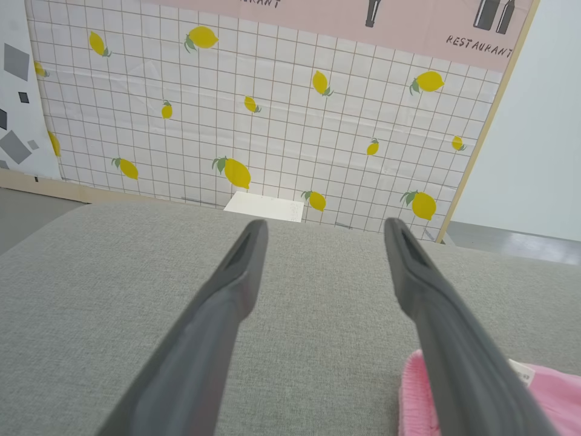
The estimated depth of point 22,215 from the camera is 914 millimetres.
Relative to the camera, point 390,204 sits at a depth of 898 millimetres.
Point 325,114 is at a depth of 785 millimetres.
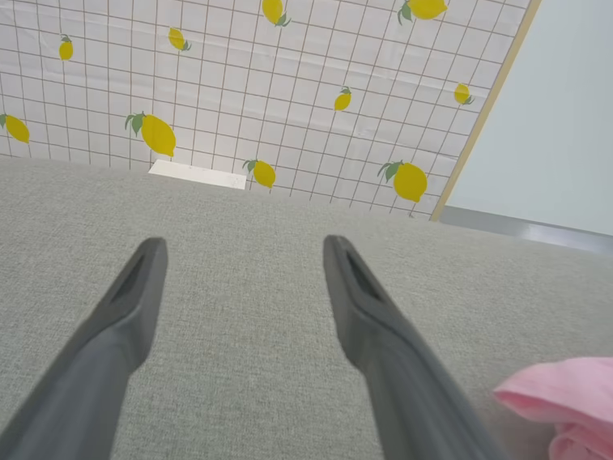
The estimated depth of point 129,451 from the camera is 164 millimetres.
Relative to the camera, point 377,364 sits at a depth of 78 millimetres.
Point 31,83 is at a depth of 742 millimetres.
